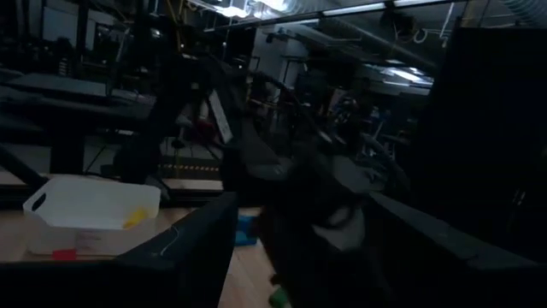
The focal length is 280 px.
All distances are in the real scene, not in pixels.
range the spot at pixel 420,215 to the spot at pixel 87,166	104.8 centimetres
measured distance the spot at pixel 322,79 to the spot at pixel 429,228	539.6 centimetres
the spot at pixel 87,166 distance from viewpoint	89.7 centimetres
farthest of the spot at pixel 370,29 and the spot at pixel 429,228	the spot at pixel 370,29
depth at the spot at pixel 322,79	520.6 centimetres
